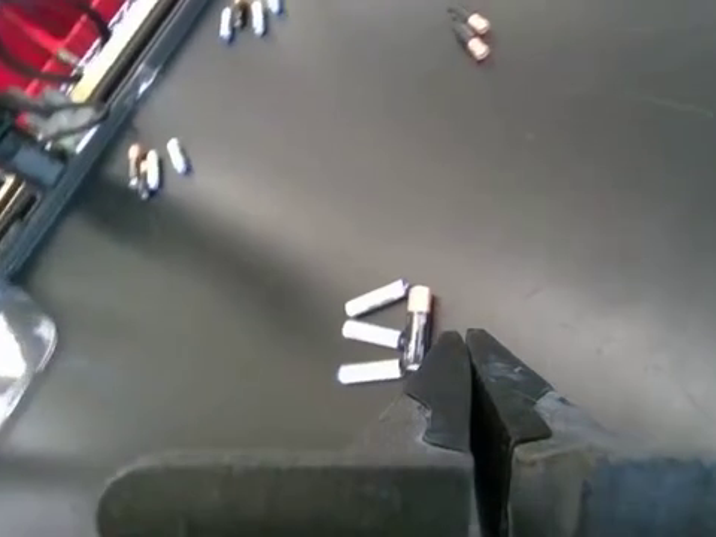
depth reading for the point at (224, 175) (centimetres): 45.8
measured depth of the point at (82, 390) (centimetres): 43.8
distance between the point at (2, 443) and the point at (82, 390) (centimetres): 10.3
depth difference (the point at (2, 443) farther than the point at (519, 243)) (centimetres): 18.2
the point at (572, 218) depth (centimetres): 27.3
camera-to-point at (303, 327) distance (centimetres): 34.3
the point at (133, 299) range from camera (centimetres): 45.3
